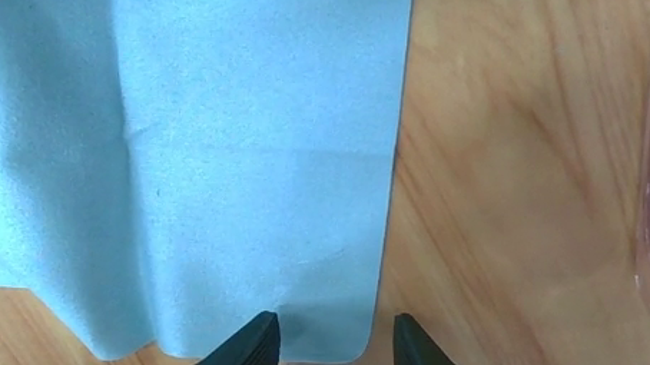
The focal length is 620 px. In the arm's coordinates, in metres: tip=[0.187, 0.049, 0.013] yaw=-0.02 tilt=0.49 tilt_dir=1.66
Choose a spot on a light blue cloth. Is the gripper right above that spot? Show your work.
Light blue cloth: pixel (138, 139)
Spot straight below the gripper: (335, 321)
Gap right in the image ≈ -0.044 m
Gap up in the image ≈ 0.044 m
Image right, in the arm's axes = (cos(yaw), sin(yaw)) = (cos(-0.02), sin(-0.02)) = (1.000, -0.020)
Image up, in the arm's axes = (-sin(yaw), cos(yaw)) = (0.020, 1.000)
Move = gap right × image right + gap up × image up = -0.044 × (1.000, -0.020) + 0.044 × (0.020, 1.000) = (-0.043, 0.045) m
Goal = tip + move = (0.187, 0.049) + (-0.043, 0.045) = (0.144, 0.094) m
Distance to move = √((-0.043)² + 0.045²) = 0.062 m
Lined up (within 0.02 m)? 0.062 ≥ 0.02, so no
